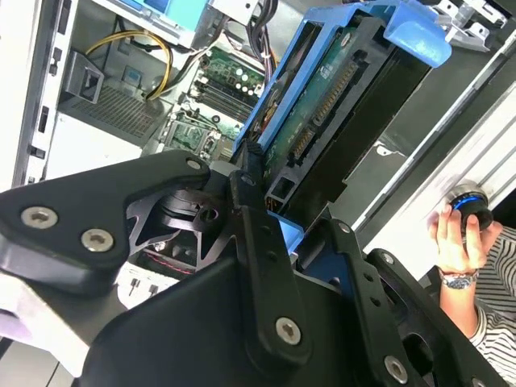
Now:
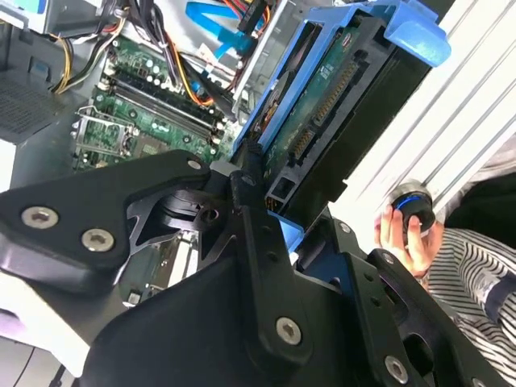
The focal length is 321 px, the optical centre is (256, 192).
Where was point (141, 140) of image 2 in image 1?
[221, 143]
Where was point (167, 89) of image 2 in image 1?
[254, 95]
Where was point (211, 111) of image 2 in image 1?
hidden
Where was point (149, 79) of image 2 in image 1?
[238, 86]
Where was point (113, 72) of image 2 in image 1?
[207, 80]
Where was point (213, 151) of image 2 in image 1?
hidden
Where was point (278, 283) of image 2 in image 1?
on the gripper
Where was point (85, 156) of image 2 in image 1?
hidden
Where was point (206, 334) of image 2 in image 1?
on the gripper
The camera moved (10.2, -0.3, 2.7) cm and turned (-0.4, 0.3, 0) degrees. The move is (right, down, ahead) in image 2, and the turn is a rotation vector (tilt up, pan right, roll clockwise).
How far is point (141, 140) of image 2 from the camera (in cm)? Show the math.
Same point in image 1: (221, 143)
Lens distortion: small
Without the rotation = (221, 143) rotated by (0.4, -0.3, 0) degrees = (219, 141)
Shift in x = 219 - 141 = 78 px
Pixels from centre = 219 - 256 = -37 px
Depth = (focal length * move right - pixels from centre * move ahead) / shift = (321 * 10.2 - (-37) * 2.7) / 78 = (3274.2 - (-99.9)) / 78 = 3374.1 / 78 = 43.3 cm
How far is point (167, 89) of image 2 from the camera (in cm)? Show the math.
Same point in image 1: (254, 95)
Lens distortion: small
Without the rotation = (254, 95) rotated by (0.4, -0.3, 0) degrees = (252, 93)
Shift in x = 252 - 167 = 85 px
Pixels from centre = 252 - 256 = -4 px
Depth = (focal length * move right - pixels from centre * move ahead) / shift = (321 * 10.2 - (-4) * 2.7) / 85 = (3274.2 - (-10.8)) / 85 = 3285 / 85 = 38.6 cm
